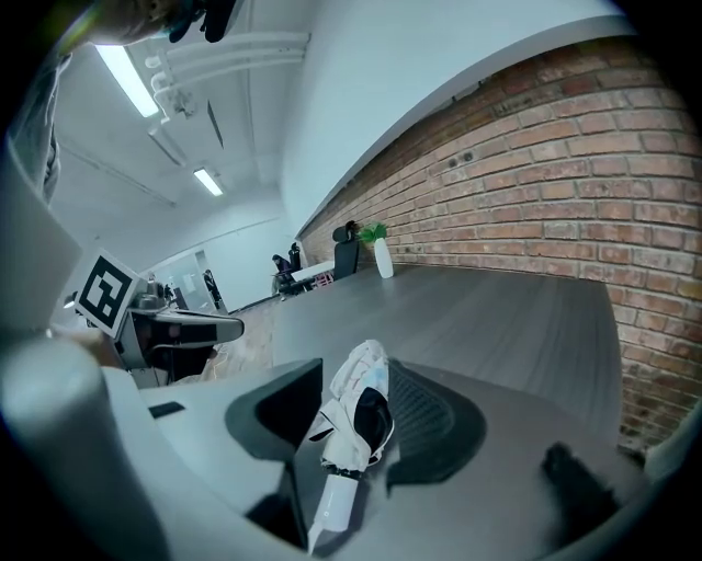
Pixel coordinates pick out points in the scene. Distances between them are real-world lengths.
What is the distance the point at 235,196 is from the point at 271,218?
1184mm

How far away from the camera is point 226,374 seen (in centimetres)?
150.9

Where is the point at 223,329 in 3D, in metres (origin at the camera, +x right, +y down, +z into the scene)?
(-0.152, 0.057, 0.158)

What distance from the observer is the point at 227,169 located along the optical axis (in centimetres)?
250.4

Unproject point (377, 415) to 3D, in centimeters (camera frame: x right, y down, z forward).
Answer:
(3.0, 17.0, 17.2)

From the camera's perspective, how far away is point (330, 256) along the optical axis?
7.701ft

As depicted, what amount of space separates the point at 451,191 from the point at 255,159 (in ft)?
12.398

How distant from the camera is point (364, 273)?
1.076 m

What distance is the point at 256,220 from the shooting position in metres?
3.827

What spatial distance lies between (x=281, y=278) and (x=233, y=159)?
2662 millimetres

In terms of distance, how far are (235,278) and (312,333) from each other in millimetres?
4477

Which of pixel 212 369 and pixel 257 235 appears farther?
pixel 257 235

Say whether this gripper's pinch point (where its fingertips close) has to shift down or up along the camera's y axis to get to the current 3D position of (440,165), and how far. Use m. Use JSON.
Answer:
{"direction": "up", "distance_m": 0.537}

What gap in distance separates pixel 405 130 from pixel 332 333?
94.2cm

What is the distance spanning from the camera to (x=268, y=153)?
255.6cm

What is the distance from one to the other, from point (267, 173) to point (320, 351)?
4.436 meters

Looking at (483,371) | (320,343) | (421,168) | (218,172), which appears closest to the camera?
(483,371)

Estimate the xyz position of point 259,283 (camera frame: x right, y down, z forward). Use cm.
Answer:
(-252.1, 7.5, 405.2)

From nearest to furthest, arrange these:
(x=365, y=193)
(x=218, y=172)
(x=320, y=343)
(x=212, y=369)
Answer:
1. (x=320, y=343)
2. (x=365, y=193)
3. (x=212, y=369)
4. (x=218, y=172)

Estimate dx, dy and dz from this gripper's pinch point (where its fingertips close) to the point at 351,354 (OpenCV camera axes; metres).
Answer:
(0.002, 0.082, 0.180)

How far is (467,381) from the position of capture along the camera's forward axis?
0.206m

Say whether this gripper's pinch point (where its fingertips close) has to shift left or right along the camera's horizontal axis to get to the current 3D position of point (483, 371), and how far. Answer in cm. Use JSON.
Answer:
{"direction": "right", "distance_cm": 21.8}

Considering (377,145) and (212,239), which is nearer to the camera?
(377,145)

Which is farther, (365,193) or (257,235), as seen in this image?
(257,235)

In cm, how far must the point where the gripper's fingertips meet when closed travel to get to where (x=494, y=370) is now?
27.0

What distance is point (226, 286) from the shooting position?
375.7cm

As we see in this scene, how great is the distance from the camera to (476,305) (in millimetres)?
383
